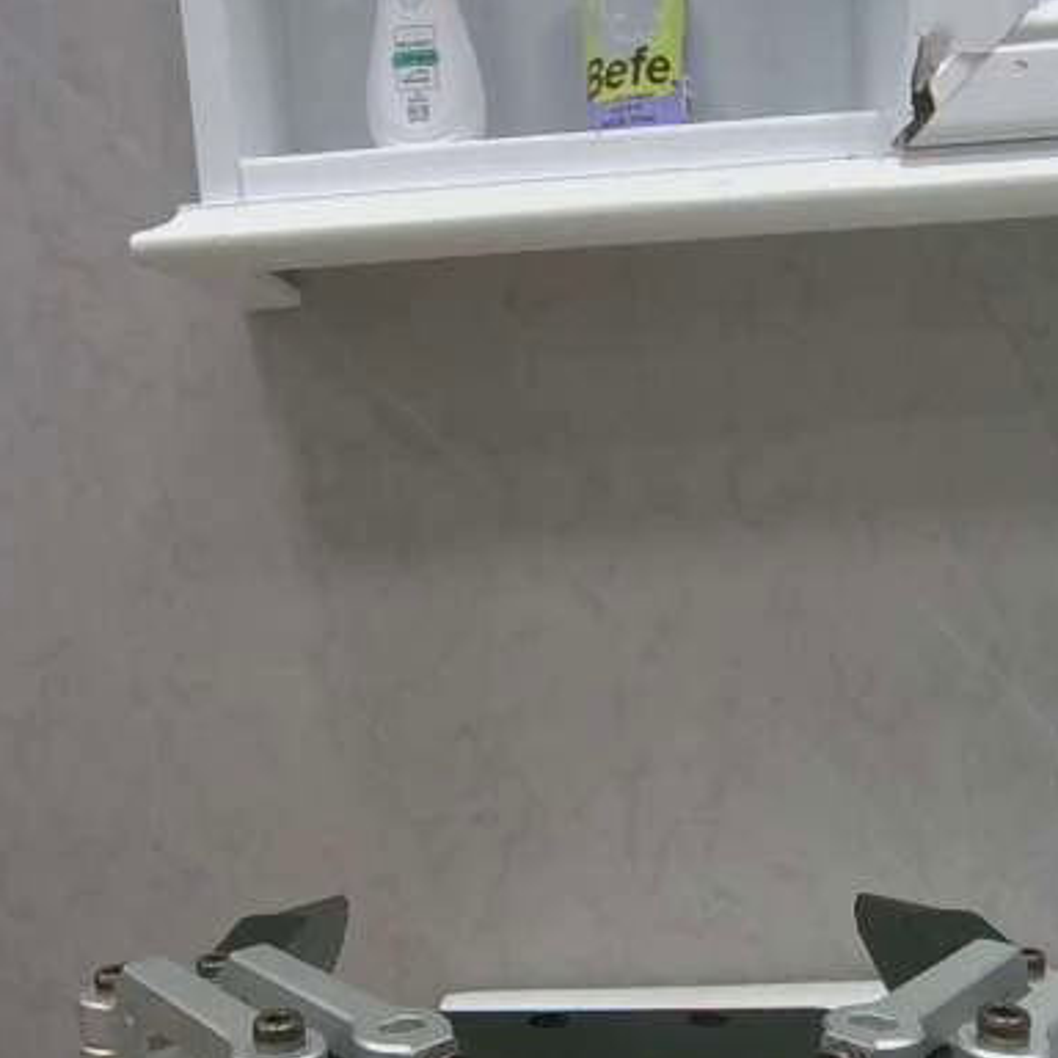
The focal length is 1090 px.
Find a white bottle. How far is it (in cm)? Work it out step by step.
Location: (422, 86)
Endpoints: (370, 68), (478, 68)
Span in the image = 478 - 370 = 108 px
True span: about 3.0 cm
Depth = focal length * true span / span in the image = 1090 * 3.0 / 108 = 30.3 cm
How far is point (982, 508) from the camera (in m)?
0.368
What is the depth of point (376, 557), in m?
0.383
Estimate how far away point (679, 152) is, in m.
0.285
